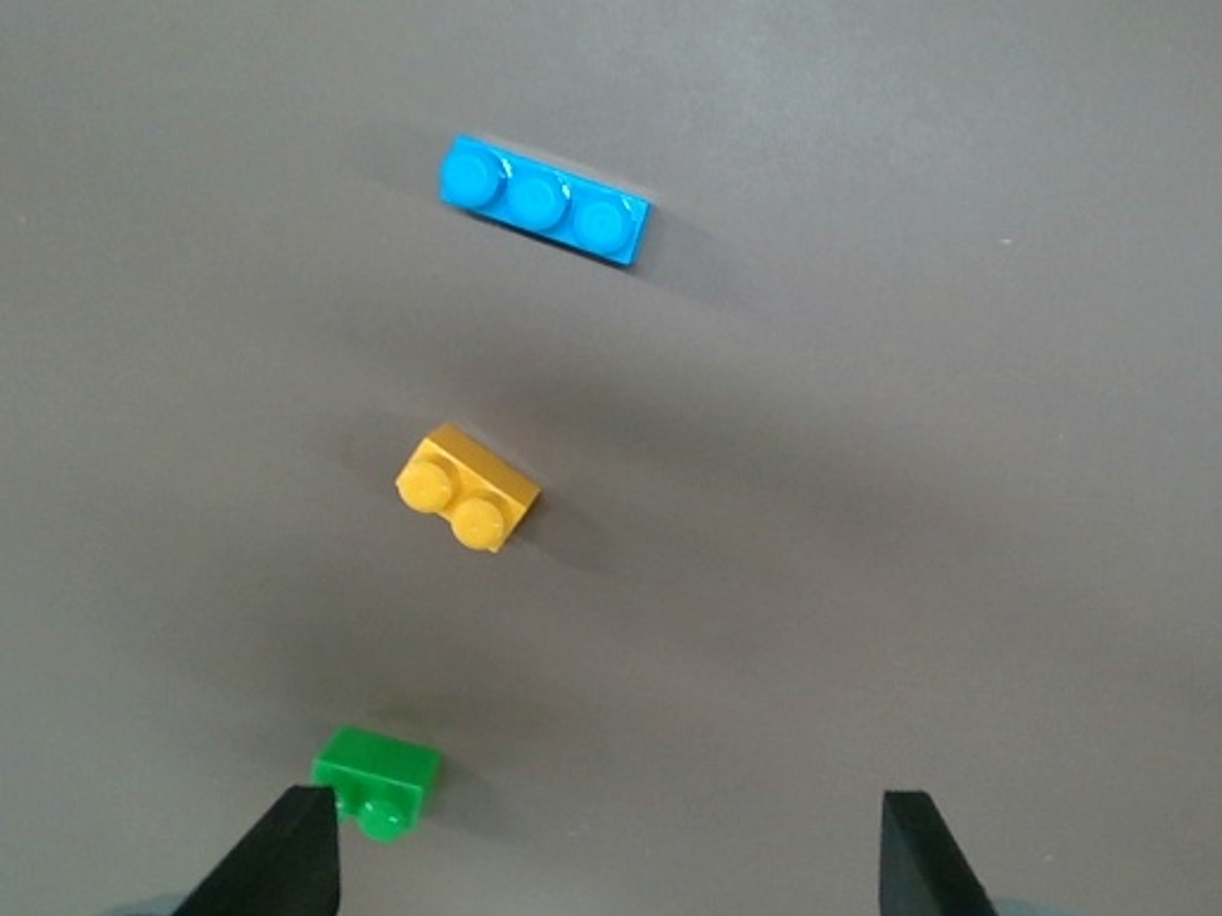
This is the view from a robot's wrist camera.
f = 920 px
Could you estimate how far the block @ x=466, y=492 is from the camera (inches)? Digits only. 18
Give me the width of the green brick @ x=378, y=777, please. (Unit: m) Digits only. 0.06
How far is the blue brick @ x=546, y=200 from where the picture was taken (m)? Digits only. 0.41
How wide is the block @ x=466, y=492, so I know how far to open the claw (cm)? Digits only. 4
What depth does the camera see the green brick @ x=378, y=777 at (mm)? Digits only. 518
